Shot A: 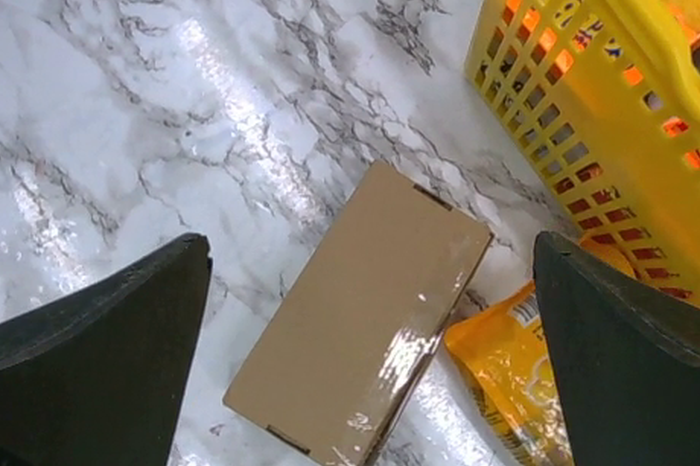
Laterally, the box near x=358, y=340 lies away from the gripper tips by 15 mm to the left.
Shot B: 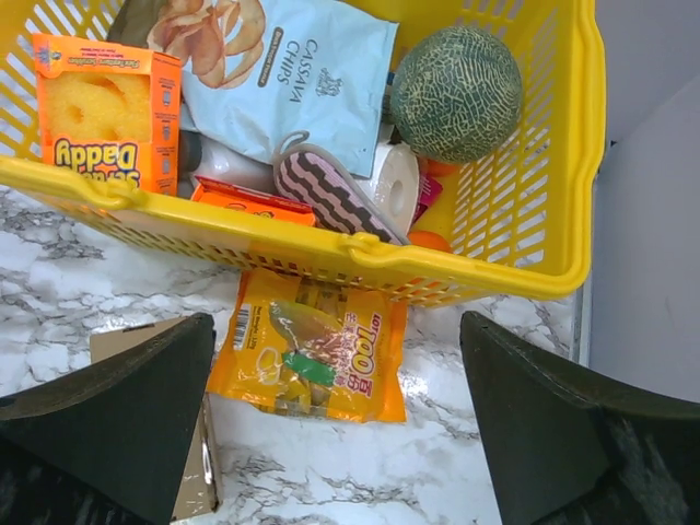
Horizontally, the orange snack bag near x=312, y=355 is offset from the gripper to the left.
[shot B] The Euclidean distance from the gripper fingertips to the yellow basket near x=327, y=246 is 125 mm.
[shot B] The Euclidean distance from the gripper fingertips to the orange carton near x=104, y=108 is 306 mm.
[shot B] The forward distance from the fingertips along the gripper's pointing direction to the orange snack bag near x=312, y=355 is 115 mm.
